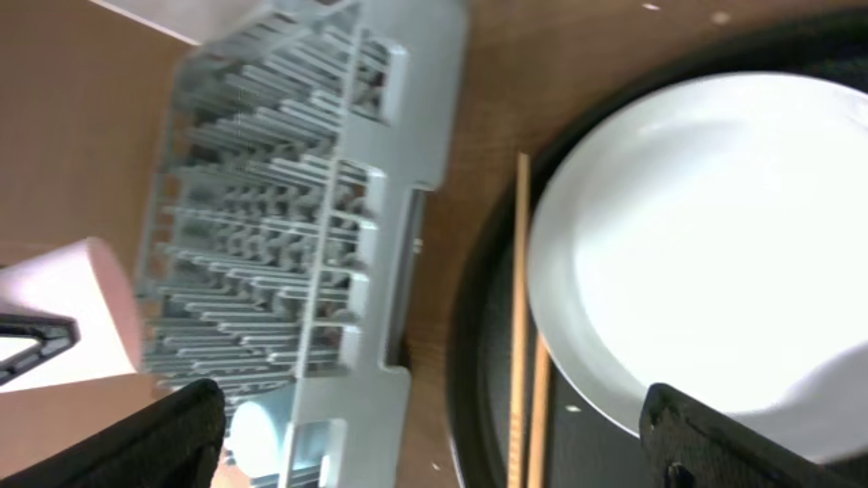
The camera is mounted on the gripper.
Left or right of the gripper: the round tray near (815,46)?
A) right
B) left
A
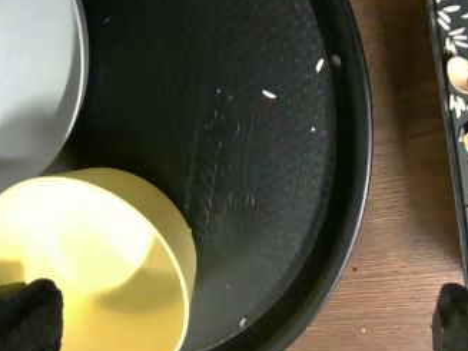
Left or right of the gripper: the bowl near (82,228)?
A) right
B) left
B
